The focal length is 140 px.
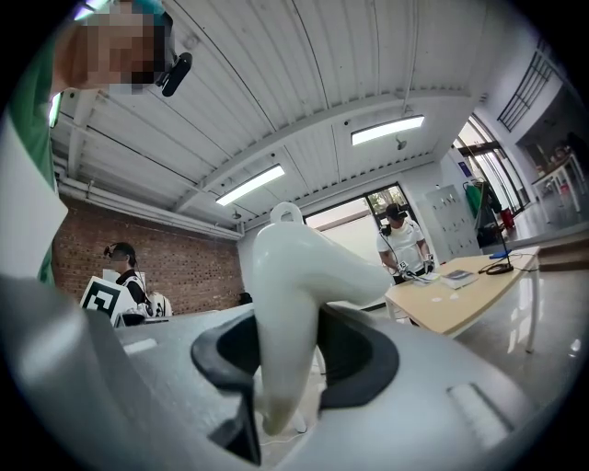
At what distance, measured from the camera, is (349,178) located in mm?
3006

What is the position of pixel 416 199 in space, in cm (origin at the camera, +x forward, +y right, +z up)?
(255.5, 274.1, 81.8)

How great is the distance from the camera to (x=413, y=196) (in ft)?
8.50

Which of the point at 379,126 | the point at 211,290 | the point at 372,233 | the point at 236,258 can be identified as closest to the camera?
the point at 379,126

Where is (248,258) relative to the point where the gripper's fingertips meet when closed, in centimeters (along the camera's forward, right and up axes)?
(351.7, -135.5, -61.9)

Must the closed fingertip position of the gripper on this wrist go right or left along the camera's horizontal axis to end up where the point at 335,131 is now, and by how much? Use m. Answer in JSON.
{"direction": "right", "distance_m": 0.554}

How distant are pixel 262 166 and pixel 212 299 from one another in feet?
9.10

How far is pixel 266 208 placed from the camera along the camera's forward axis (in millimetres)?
3375

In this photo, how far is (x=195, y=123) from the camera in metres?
1.06

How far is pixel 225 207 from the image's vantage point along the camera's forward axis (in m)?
2.79

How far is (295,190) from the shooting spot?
2985 millimetres

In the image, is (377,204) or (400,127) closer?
(400,127)

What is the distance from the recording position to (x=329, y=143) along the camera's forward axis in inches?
74.70

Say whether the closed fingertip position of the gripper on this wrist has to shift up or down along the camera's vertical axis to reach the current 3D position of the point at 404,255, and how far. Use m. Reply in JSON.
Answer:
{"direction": "down", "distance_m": 0.171}

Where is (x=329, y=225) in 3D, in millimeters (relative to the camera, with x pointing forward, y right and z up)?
(3418, 789, 219)

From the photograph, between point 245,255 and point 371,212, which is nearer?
point 371,212

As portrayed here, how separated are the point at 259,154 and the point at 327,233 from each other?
2404 millimetres

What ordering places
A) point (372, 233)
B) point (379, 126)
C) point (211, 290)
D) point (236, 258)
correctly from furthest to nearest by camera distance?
point (236, 258), point (372, 233), point (211, 290), point (379, 126)

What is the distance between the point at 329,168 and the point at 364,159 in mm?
773

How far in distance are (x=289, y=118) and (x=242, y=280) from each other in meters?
3.71

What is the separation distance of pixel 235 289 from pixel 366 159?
4.24 meters

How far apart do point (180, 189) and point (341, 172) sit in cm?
308.2

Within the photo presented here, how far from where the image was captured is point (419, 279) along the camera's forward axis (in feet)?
3.26

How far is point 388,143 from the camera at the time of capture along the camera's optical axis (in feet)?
6.72

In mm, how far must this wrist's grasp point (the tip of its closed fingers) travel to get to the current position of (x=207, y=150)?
2121

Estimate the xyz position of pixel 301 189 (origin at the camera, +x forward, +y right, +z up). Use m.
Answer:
(2.960, 0.081, 1.008)

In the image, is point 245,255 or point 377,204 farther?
point 245,255
